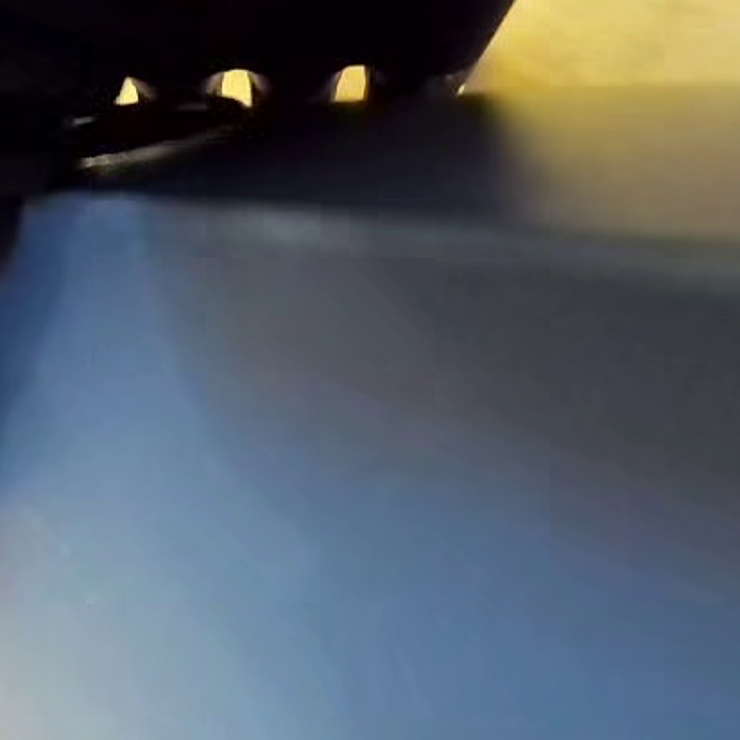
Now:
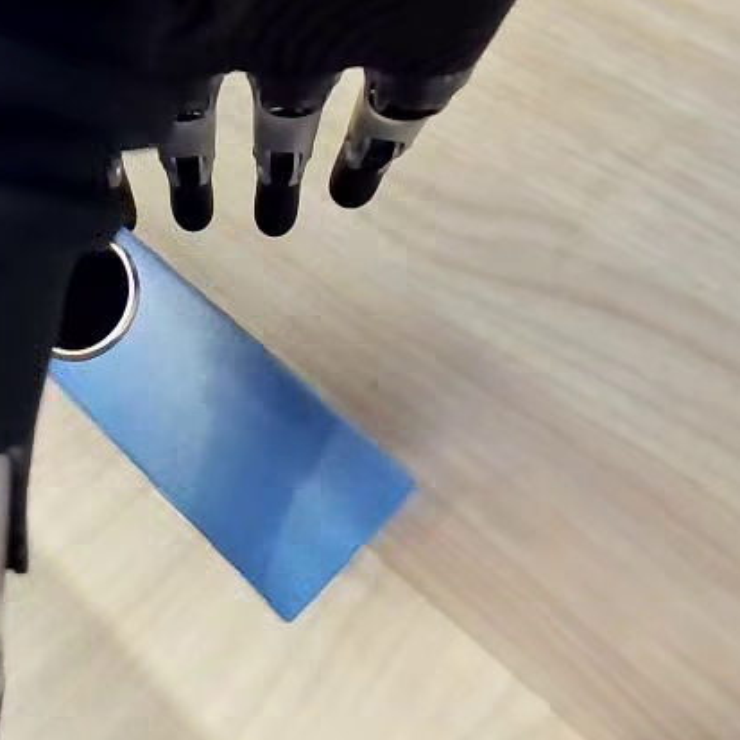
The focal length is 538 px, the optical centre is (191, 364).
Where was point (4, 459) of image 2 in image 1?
on the gripper
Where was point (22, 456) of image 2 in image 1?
on the gripper
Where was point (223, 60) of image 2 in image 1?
on the gripper
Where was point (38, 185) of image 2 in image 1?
on the gripper
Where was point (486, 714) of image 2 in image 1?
out of view
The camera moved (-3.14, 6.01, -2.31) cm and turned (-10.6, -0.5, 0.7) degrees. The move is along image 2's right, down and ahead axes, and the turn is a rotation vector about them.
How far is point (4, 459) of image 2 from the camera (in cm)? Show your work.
In image 1: it moves with the camera, so can't triangulate
Estimated depth: about 5.8 cm
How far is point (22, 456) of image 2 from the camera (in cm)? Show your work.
In image 1: it moves with the camera, so can't triangulate
Estimated depth: about 6.0 cm
